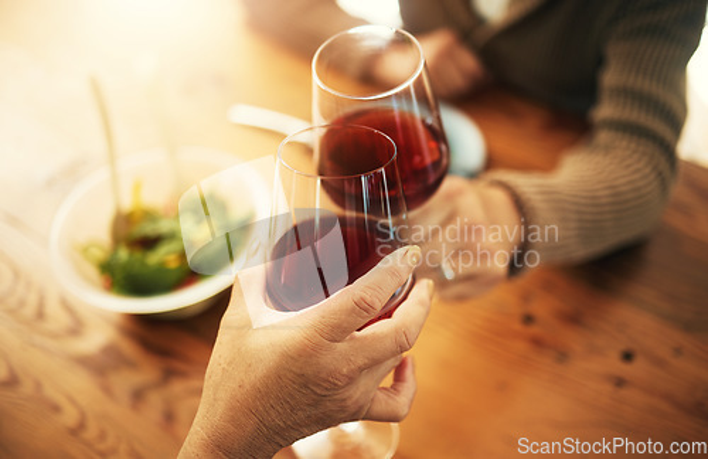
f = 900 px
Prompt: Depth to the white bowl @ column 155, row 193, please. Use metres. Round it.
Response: 0.83 metres

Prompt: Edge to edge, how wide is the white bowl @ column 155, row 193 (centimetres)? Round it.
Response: 19 centimetres

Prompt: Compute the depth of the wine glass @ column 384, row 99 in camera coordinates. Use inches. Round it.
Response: 23 inches

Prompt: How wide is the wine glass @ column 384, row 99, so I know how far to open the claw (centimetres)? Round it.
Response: 8 centimetres

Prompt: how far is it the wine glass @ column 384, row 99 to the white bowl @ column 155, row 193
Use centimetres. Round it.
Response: 33 centimetres

